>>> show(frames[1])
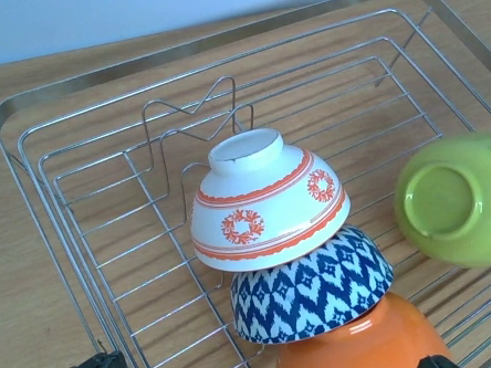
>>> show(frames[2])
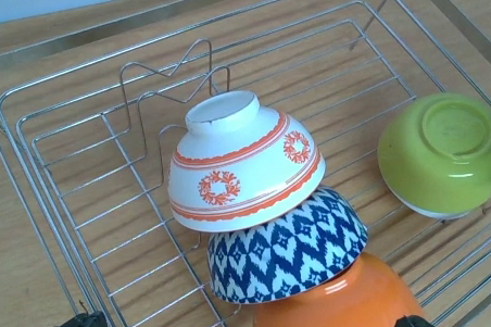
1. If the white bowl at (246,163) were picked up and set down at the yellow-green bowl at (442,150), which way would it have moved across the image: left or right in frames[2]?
Right
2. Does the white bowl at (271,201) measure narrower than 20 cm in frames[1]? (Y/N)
Y
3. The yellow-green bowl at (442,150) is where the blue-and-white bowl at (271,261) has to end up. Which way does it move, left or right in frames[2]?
Right
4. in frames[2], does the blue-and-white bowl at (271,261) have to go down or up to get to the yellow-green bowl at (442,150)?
Up
